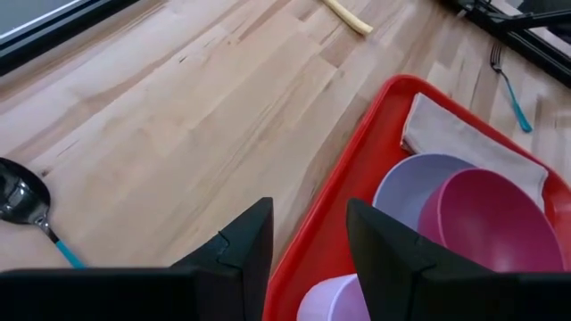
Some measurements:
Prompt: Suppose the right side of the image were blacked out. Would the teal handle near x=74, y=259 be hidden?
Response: no

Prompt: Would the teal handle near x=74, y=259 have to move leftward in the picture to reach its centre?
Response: no

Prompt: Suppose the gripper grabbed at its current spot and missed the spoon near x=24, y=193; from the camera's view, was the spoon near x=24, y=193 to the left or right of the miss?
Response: left

